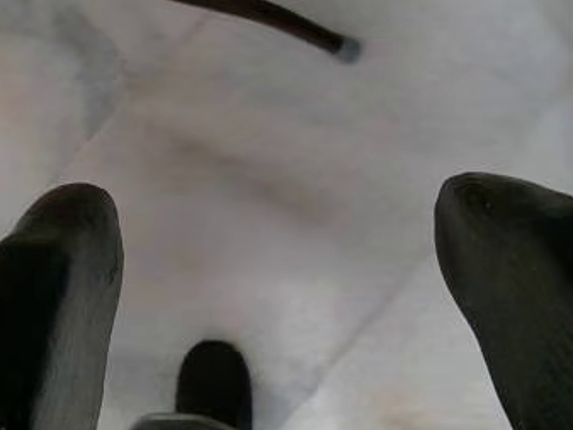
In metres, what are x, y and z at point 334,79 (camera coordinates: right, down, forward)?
(0.045, -0.133, 0.672)

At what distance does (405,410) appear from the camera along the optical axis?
64.0cm

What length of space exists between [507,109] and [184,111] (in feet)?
1.022

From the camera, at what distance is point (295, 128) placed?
0.665 m

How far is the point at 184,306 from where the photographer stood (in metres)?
0.642

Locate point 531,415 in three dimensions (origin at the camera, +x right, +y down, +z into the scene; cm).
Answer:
(2.7, 2.3, 8.4)

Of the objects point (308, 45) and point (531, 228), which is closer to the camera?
point (531, 228)

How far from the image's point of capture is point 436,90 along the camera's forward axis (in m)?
0.676

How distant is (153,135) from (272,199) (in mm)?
132

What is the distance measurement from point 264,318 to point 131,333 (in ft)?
0.407

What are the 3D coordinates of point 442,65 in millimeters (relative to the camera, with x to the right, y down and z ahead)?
(151, -146, 680)

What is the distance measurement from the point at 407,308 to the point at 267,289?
12.7cm

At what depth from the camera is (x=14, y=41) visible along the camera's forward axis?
0.668m

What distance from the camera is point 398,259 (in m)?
0.654

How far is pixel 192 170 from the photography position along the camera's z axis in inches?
25.84

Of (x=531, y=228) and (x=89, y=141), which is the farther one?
(x=89, y=141)

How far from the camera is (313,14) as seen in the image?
0.681 meters

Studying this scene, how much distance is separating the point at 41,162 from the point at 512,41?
47.8 cm

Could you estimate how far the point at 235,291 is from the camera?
0.646 meters

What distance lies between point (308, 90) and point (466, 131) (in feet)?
0.509
